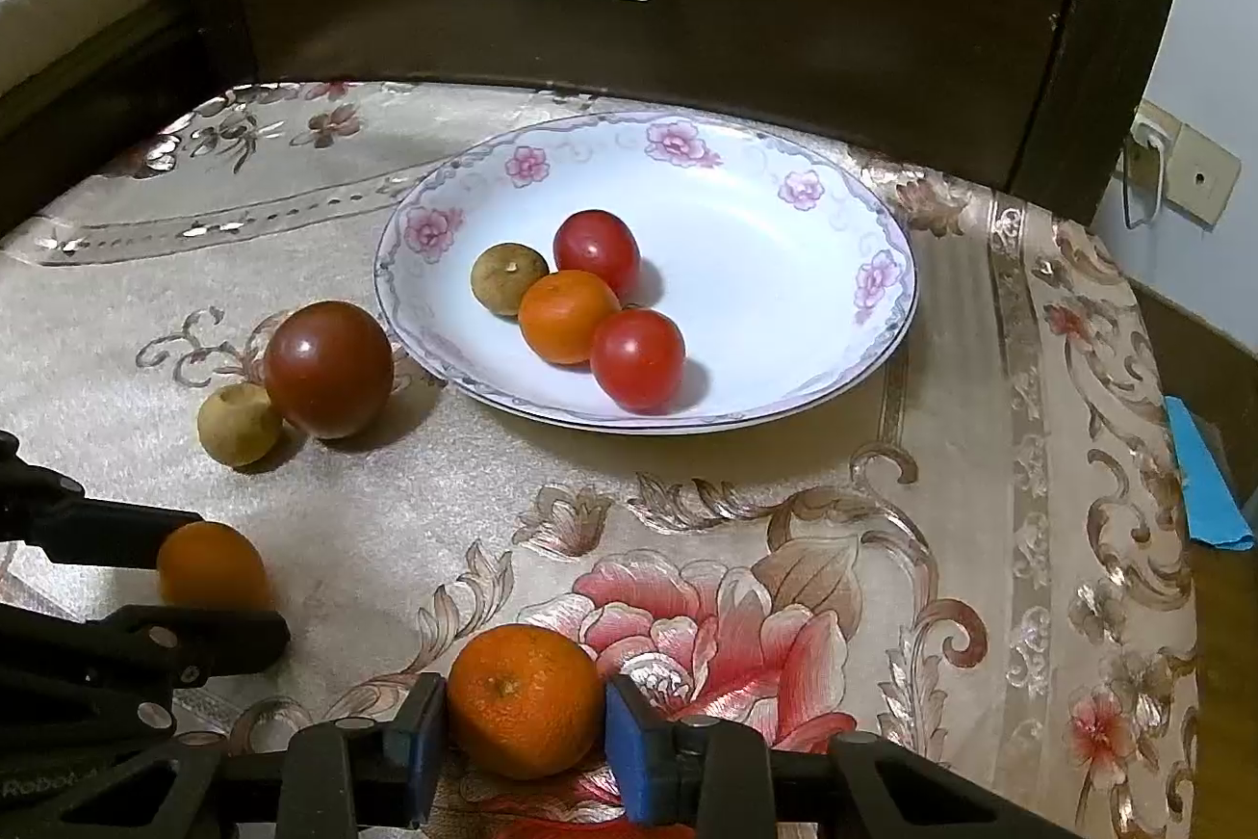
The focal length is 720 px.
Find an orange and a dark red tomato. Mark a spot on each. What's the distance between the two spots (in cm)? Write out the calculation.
Orange: pixel (526, 690), depth ≈ 12.8 cm
Dark red tomato: pixel (595, 242), depth ≈ 21.8 cm
Gap in the image plane ≈ 12.2 cm
Depth gap = 21.8 - 12.8 = 9.0 cm
Total distance = √(gap in the image plane² + depth gap²) = √(12.2² + 9.0²) = 15.2 cm
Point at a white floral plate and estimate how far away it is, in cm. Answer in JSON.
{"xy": [782, 273], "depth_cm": 23.4}
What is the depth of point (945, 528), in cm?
18.1
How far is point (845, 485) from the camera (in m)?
0.194
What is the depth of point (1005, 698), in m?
0.151
